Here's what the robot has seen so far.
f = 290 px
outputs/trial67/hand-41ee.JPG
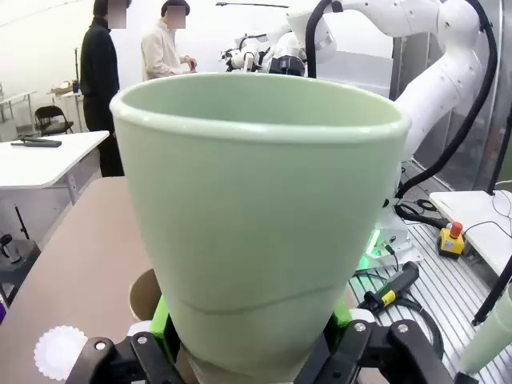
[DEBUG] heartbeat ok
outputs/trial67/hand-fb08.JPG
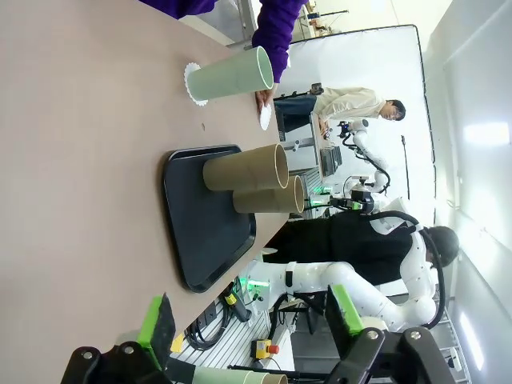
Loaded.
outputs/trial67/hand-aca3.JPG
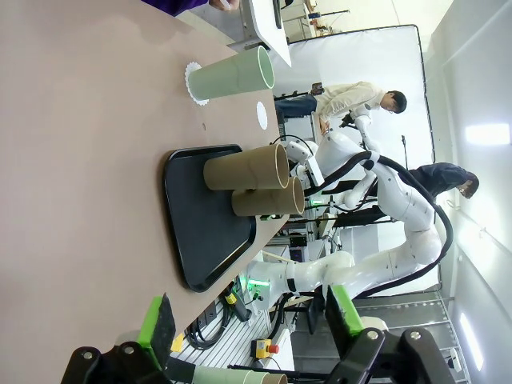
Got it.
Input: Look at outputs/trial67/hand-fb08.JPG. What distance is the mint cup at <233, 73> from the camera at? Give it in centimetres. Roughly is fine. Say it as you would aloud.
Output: fifty-one centimetres
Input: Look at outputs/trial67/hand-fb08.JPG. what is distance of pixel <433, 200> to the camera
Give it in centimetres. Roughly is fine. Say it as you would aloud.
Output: three hundred twenty-four centimetres
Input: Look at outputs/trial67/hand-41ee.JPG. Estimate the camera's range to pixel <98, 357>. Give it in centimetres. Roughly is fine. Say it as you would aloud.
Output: eight centimetres
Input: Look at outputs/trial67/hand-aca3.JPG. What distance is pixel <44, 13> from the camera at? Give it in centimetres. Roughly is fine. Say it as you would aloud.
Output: twenty-four centimetres
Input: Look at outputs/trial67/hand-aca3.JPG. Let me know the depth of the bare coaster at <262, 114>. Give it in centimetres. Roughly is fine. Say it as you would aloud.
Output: ninety-six centimetres
